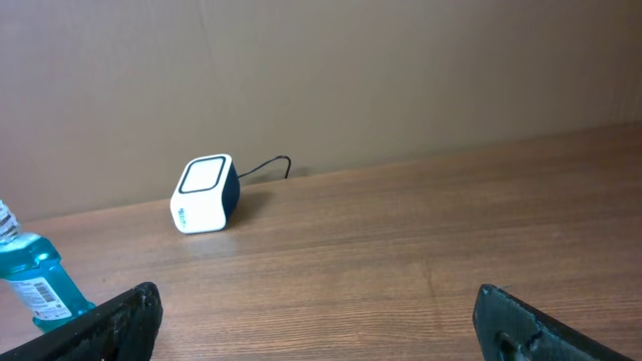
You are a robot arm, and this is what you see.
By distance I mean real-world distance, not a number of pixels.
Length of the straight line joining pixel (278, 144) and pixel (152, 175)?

27.7 cm

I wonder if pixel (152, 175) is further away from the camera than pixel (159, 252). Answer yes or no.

yes

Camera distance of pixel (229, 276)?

41.2 cm

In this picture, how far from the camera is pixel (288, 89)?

57.7 cm

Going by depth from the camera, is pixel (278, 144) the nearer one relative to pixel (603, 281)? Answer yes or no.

no

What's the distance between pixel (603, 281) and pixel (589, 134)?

37.6 cm

